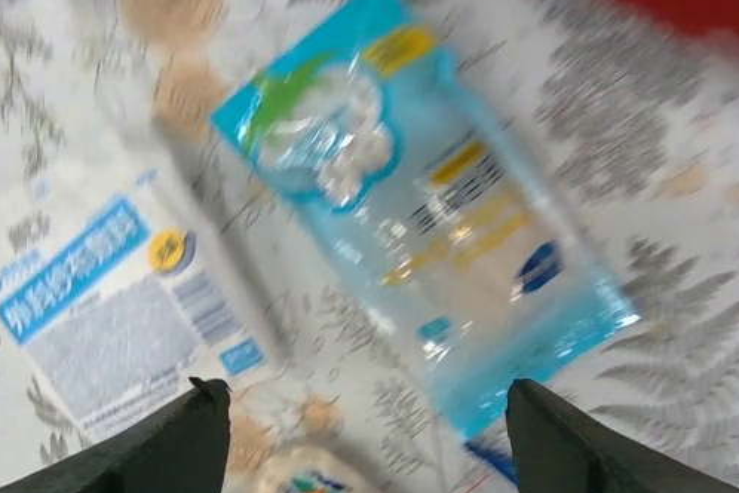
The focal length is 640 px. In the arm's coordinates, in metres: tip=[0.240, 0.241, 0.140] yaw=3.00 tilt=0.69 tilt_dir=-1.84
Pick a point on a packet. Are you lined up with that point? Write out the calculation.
Packet: at (358, 126)
Spot straight below the gripper: (339, 300)
Gap right in the image ≈ 0.007 m
Gap up in the image ≈ 0.071 m
Image right, in the arm's axes = (cos(yaw), sin(yaw)) = (cos(3.00), sin(3.00)) = (-0.990, 0.141)
Image up, in the arm's axes = (-sin(yaw), cos(yaw)) = (-0.141, -0.990)
Move = gap right × image right + gap up × image up = 0.007 × (-0.990, 0.141) + 0.071 × (-0.141, -0.990) = (-0.017, -0.069) m
Goal = tip + move = (0.240, 0.241) + (-0.017, -0.069) = (0.223, 0.172) m
Length of the move = √((-0.017)² + (-0.069)²) = 0.071 m
Lined up (within 0.02 m)? 0.071 ≥ 0.02, so no
